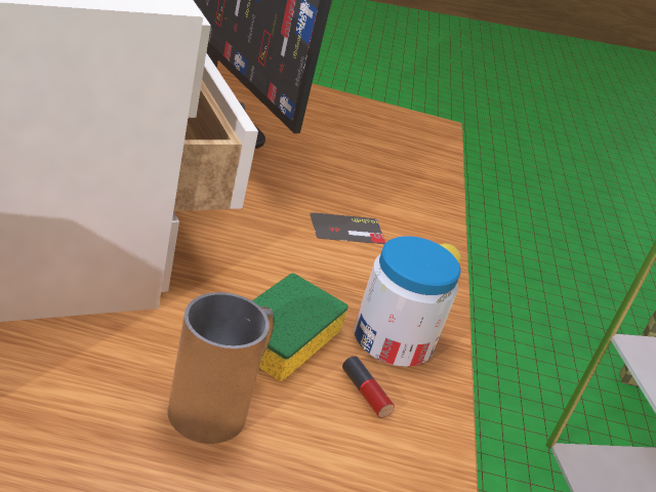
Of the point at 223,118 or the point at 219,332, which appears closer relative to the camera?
the point at 219,332

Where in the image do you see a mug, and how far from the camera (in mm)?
[217, 369], 665 mm

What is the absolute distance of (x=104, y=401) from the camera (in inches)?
28.46

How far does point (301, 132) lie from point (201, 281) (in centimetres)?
39.4

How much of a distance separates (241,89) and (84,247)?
0.581 m

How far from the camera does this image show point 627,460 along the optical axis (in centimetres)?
181.2

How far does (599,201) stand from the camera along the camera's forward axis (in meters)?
2.817

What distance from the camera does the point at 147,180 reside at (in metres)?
0.743

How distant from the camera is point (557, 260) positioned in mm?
2441

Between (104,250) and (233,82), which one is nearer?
(104,250)

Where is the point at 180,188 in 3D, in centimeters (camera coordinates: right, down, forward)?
(-13.3, -5.2, 77.8)

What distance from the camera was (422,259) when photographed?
817 millimetres

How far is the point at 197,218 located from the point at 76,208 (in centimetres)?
25.4

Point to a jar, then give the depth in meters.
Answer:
[407,300], 0.796 meters

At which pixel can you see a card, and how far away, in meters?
[346,228], 1.033 meters

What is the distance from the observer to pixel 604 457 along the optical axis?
1.804 m

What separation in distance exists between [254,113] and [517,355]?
1078 mm

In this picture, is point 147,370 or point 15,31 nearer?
point 15,31

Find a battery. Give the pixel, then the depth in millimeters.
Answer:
[368,386], 788 millimeters

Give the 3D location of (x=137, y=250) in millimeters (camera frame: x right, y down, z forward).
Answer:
(-174, 4, 784)

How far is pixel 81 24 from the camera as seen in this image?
2.093 ft
